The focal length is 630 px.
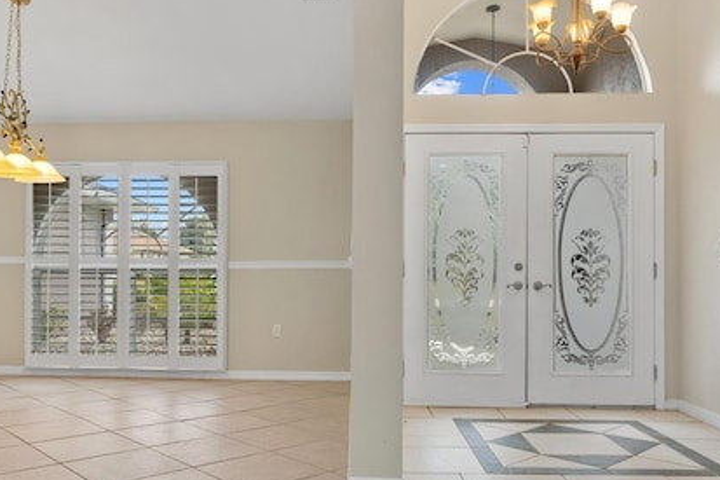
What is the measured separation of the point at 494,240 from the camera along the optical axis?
491 cm

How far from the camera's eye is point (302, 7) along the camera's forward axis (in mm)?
4347

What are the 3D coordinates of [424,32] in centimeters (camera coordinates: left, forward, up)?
(-49, 494, 160)

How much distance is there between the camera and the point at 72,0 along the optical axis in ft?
13.7

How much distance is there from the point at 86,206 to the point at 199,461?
3419 mm

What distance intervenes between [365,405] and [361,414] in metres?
0.04

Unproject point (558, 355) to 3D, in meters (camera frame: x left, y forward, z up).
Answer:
(-1.49, 4.88, -0.87)

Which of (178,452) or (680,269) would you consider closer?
(178,452)

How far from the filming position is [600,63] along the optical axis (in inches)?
199

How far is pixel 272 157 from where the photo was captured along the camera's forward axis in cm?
581

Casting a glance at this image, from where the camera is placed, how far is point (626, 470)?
3.29 metres

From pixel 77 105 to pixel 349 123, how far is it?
245cm

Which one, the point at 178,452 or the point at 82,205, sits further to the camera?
the point at 82,205

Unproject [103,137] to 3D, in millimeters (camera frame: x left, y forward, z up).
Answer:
(2418, 5787, 968)

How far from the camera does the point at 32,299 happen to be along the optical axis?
5677mm

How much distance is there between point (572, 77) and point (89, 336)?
4693 millimetres

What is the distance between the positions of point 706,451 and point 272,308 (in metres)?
3.48

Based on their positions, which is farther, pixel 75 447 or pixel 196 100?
pixel 196 100

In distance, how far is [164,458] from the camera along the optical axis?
10.6ft

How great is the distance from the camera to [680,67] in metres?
4.91

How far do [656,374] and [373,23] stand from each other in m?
3.56

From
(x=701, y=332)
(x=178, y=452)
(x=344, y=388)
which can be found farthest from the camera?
(x=344, y=388)

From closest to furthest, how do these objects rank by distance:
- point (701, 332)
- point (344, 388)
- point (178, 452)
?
point (178, 452), point (701, 332), point (344, 388)
